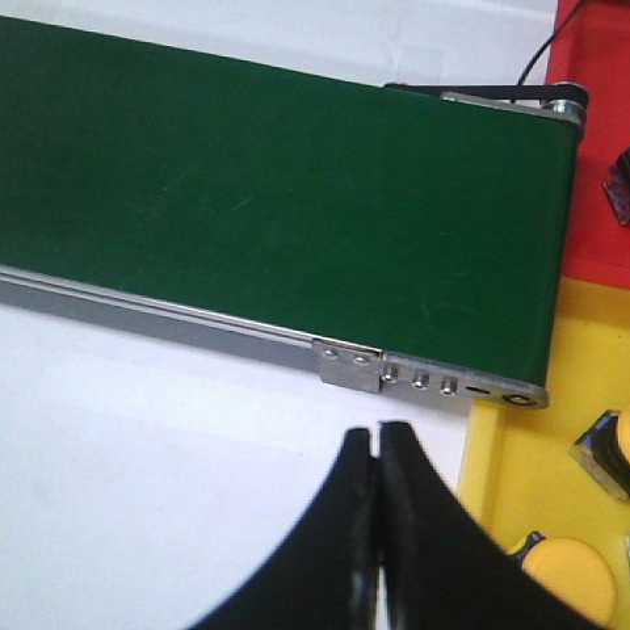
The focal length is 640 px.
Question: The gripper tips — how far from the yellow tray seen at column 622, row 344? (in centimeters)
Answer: 29.4 cm

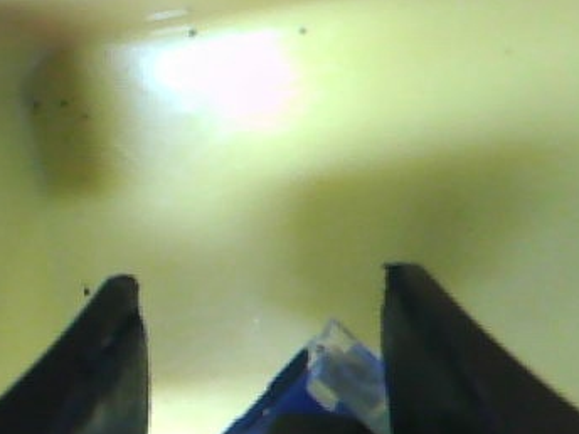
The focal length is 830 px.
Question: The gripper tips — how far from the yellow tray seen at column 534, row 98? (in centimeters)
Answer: 7.0 cm

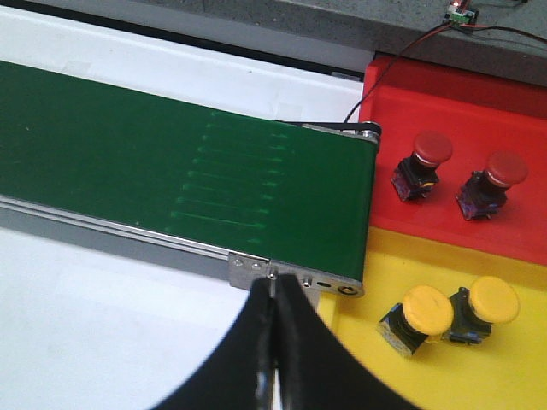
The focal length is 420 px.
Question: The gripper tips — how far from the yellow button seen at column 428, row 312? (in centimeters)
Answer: 23.9 cm

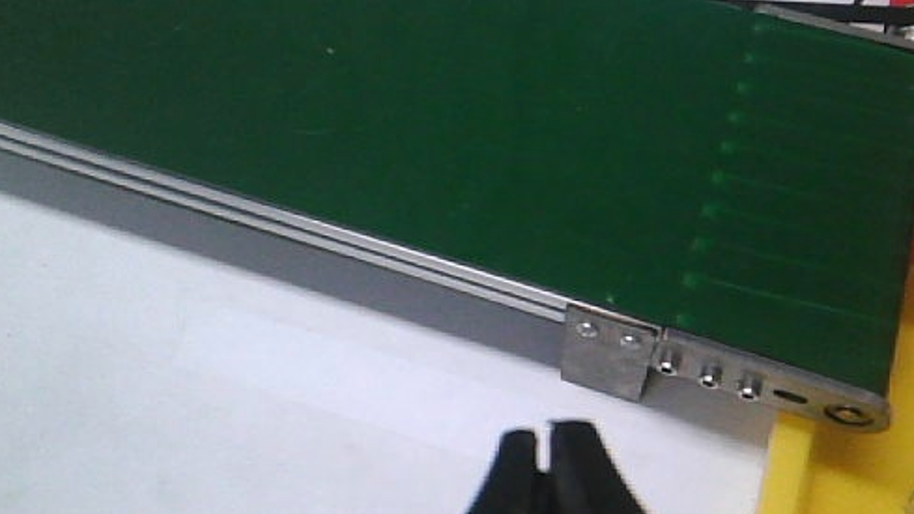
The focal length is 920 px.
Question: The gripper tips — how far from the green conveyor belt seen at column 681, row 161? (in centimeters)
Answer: 24.8 cm

